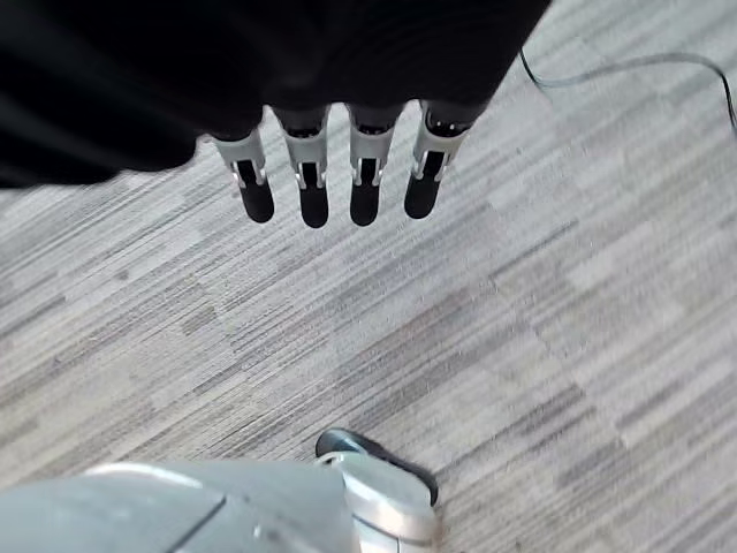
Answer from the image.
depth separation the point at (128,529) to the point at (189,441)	41.5 cm
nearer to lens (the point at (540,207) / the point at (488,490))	the point at (488,490)
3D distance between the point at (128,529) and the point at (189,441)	46.7 cm
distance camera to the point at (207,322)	61.4 cm
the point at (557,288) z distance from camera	57.4 cm
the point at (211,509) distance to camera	17.7 cm
